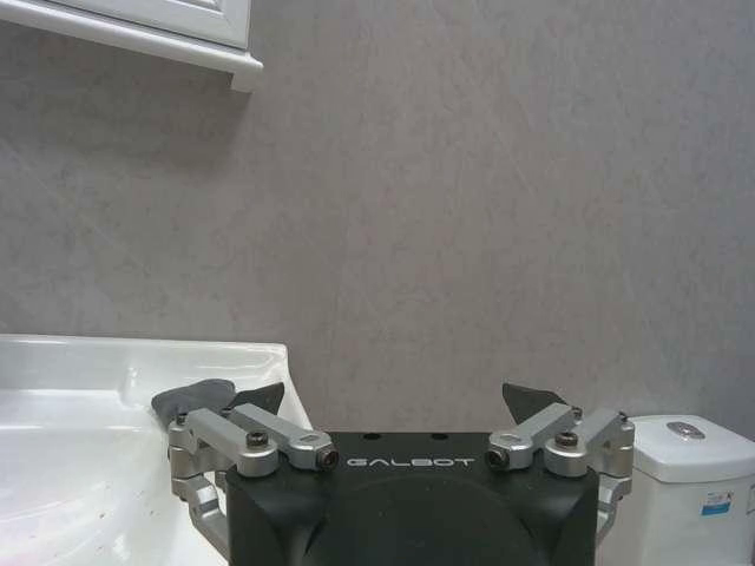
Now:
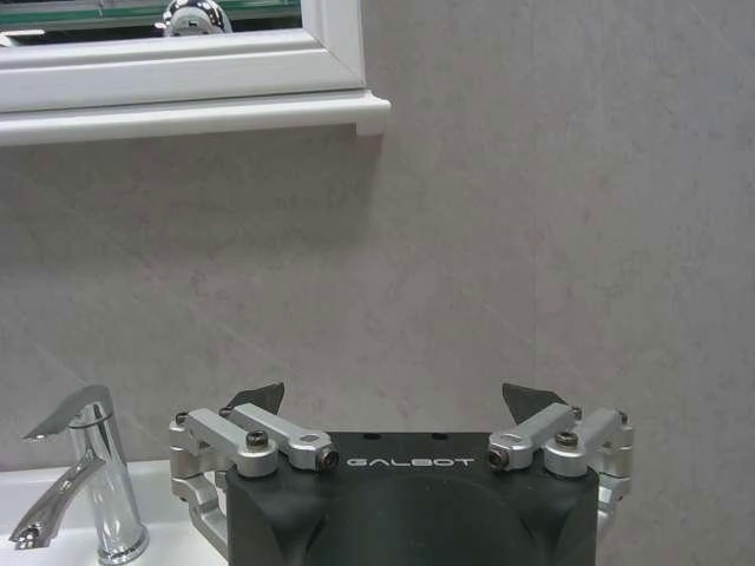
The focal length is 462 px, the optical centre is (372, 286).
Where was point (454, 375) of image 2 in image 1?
[278, 291]
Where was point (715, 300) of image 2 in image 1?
[460, 264]
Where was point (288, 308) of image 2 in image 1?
[149, 213]
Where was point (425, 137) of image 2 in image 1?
[282, 104]
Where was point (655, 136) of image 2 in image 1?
[436, 145]
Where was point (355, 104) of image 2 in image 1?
[237, 58]
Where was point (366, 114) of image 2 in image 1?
[244, 69]
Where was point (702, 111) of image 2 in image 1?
[465, 136]
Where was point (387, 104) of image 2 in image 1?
[261, 65]
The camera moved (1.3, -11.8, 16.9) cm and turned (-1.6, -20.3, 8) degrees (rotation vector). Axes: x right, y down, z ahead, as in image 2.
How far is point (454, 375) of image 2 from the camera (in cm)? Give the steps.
Same point in image 1: (278, 291)
Lens distortion: small
With the camera's turn undone = (278, 291) rotated by (1.6, 20.3, -8) degrees = (444, 279)
Shift in y = 279 - 375 = -96 px
Pixels from centre = 279 - 286 = -7 px
Depth = (focal length · move down - pixels from centre · move ahead) / shift = (462 · (-11.8) - (-7) · 16.9) / (-96) = (-5451.6 - (-118.3)) / (-96) = -5333.3 / (-96) = 55.6 cm
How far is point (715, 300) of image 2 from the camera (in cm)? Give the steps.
Same point in image 1: (460, 264)
Lens distortion: small
With the camera's turn undone = (460, 264) rotated by (1.6, 20.3, -8) degrees = (645, 220)
Shift in y = 220 - 300 = -80 px
Pixels from centre = 220 - 286 = -66 px
Depth = (focal length · move down - pixels from centre · move ahead) / shift = (462 · (-11.8) - (-66) · 16.9) / (-80) = (-5451.6 - (-1115.4)) / (-80) = -4336.2 / (-80) = 54.2 cm
